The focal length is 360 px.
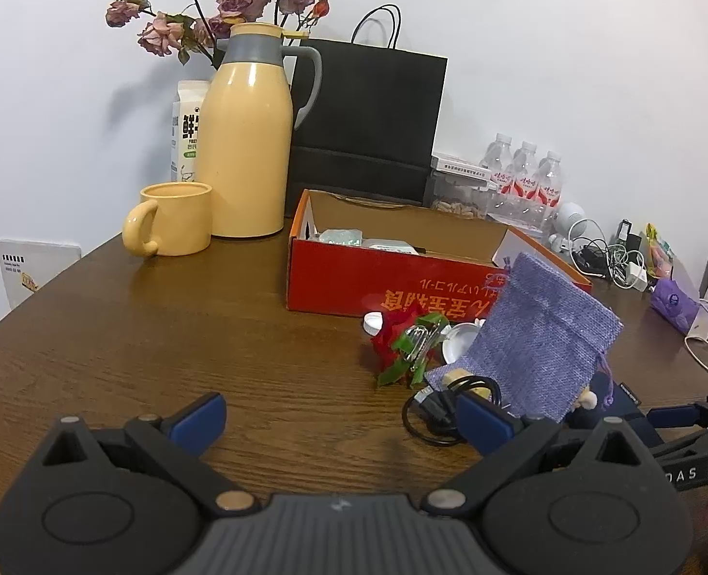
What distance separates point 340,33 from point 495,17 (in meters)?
0.328

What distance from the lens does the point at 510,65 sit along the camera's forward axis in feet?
1.979

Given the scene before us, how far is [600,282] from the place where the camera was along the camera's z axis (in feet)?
2.071

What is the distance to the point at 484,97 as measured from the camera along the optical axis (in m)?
0.638

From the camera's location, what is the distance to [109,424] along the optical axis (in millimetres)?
175

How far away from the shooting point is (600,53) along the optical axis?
0.564m

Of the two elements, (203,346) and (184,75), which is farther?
(184,75)

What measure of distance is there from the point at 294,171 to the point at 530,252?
1.324ft

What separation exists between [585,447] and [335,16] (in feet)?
2.512

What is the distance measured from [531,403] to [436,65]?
1.767ft

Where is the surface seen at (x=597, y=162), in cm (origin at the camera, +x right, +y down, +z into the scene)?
(58.0, -30.5, 68.1)

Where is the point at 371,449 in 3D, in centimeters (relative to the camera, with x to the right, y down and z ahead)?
(1.1, 9.7, 20.1)

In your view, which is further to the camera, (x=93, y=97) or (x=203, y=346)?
(x=93, y=97)

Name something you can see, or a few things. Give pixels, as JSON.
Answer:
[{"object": "black cable", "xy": [437, 409]}]

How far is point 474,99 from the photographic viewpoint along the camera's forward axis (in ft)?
2.104

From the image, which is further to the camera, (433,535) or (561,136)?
(561,136)

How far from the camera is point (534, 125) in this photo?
657 mm

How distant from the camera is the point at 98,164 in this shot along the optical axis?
66.9cm
